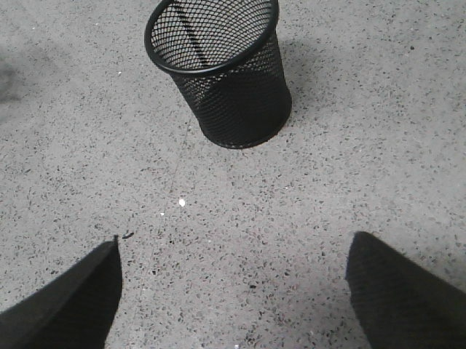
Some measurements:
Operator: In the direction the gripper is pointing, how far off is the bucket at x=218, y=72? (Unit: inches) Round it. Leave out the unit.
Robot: 5
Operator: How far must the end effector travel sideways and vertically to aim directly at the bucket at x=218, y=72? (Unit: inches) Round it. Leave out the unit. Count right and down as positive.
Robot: (0, -2)
